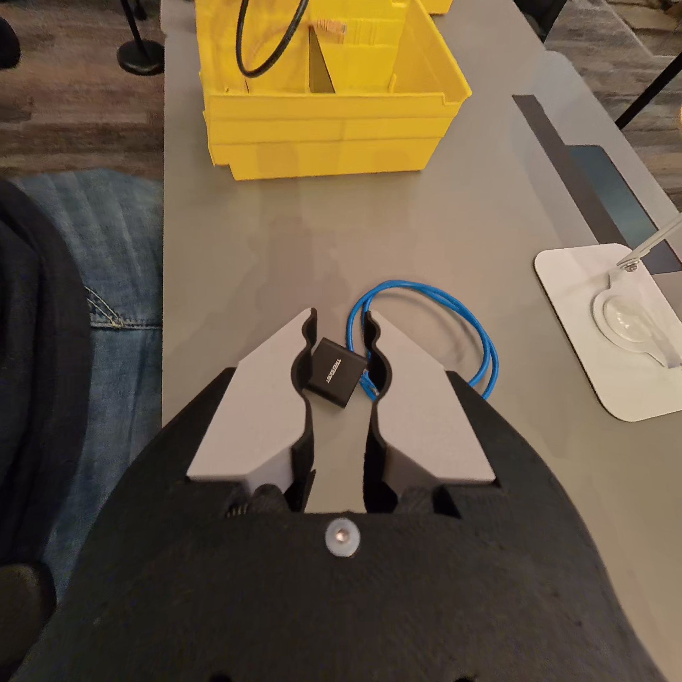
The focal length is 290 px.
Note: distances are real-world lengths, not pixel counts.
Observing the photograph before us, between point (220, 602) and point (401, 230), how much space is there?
0.391 metres

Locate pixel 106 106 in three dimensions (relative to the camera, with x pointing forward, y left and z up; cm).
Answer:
(132.1, 108.2, 108.5)

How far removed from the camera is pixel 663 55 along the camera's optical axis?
213.5cm

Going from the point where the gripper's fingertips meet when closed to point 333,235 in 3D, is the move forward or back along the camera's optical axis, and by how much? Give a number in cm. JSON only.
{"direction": "forward", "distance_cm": 20.4}

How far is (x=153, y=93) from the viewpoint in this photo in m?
1.388

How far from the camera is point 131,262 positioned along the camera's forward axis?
1.076ft

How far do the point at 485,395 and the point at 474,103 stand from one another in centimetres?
51.0

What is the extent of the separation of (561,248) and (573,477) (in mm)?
291

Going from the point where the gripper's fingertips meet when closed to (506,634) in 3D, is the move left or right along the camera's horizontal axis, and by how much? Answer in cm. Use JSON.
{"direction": "right", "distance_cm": 2.3}

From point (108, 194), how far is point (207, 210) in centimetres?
11.8

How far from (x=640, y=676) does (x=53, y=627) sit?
0.085m

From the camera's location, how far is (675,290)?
0.395m

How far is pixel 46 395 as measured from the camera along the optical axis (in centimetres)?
23.6

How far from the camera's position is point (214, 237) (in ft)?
1.095

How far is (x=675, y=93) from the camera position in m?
1.978

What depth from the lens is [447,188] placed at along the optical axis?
41.1 cm

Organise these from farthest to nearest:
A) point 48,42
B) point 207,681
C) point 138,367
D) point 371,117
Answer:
point 48,42
point 371,117
point 138,367
point 207,681

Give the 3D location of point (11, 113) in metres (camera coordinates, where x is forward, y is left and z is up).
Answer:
(1.236, 1.423, 0.984)

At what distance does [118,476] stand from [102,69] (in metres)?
2.087

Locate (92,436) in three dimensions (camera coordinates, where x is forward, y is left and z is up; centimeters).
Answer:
(25.6, 22.2, -8.6)

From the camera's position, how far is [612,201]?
0.445 m

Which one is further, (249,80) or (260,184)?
(249,80)

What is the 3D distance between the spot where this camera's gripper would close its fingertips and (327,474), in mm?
175

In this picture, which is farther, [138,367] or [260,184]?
[260,184]

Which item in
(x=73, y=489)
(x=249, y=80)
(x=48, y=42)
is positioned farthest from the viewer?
(x=48, y=42)

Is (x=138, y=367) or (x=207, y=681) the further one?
(x=138, y=367)

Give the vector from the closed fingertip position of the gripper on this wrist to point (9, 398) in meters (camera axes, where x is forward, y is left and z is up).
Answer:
(0.052, 0.238, -0.056)
